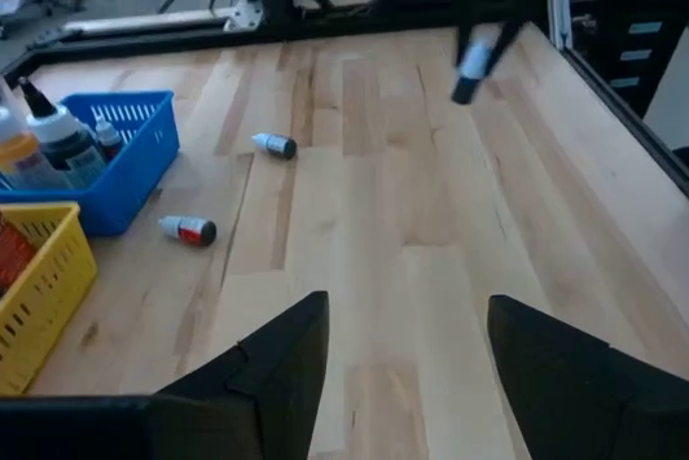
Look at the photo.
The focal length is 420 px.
Would a right-to-left scan of this photo reach the dropper bottle near (x=9, y=144) before the small bottle near (x=273, y=143)?
Answer:
No.
If the goal is to get the blue tray near (x=130, y=189) farther from the photo's vertical midline, should I tap its left or right side?
Answer:
Right.
Suppose the small bottle near (x=273, y=143) is pushed on its left side, camera view. Does it slide toward the dropper bottle near (x=9, y=144)?
Answer:
No.
